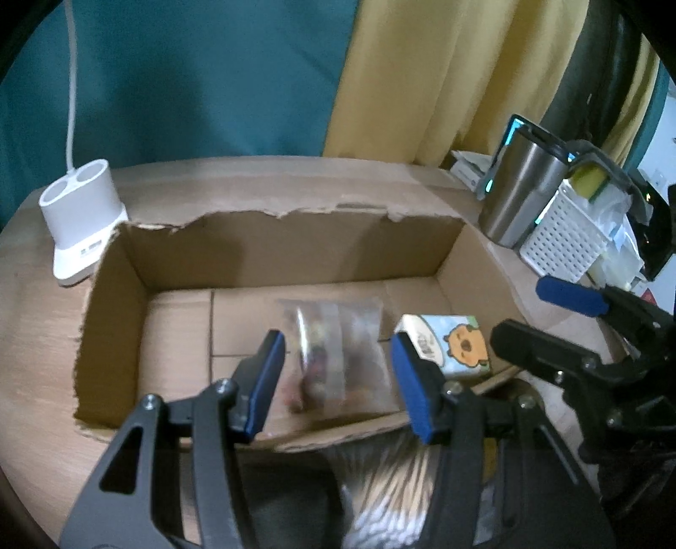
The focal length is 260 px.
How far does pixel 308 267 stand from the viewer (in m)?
0.19

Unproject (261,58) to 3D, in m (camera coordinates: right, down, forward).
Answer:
(-0.093, -0.272, 0.231)

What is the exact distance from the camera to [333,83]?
28.6cm

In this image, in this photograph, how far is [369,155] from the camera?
0.40 meters

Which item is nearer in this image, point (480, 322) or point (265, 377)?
point (265, 377)

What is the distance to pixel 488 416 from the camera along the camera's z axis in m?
0.06

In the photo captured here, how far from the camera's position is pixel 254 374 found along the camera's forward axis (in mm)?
83

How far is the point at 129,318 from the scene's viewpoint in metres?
0.13

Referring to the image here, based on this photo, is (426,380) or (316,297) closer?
(426,380)

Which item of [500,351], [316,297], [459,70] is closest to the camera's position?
[500,351]

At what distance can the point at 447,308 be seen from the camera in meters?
0.21

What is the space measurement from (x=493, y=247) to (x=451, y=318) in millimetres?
198

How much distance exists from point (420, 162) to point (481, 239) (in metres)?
0.32

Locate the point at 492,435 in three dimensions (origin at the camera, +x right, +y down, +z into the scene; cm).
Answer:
(5.1, 5.3, 6.1)

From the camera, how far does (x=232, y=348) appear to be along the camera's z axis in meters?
0.16

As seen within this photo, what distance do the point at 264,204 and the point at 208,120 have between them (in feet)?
0.55

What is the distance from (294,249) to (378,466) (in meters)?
0.14
